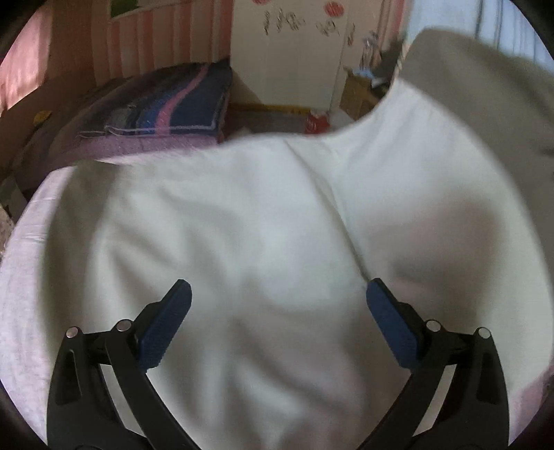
Question: Estimate how far from the lens the spot at pixel (x=289, y=65) is.
Answer: 1.86 meters.

Question: Estimate how far from the lens the spot at pixel (x=372, y=49) is.
Answer: 1.54 meters.

Question: Estimate how far from the lens the spot at pixel (x=150, y=61) is.
Answer: 1.88 meters.

Question: Estimate how far from the lens the spot at pixel (x=343, y=57) is.
Answer: 1.77 meters.

Question: Estimate how far from the lens the spot at pixel (x=347, y=106) is.
Answer: 1.65 meters.

Question: Estimate how far from the lens the spot at pixel (x=303, y=93) is.
Answer: 2.13 meters.

Question: Is the spot at pixel (x=304, y=124) more distant from the camera than 4 meters?
Answer: No.

Question: How far off is the spot at pixel (x=289, y=65) from the spot at pixel (x=372, y=49)?
Answer: 0.95 meters.

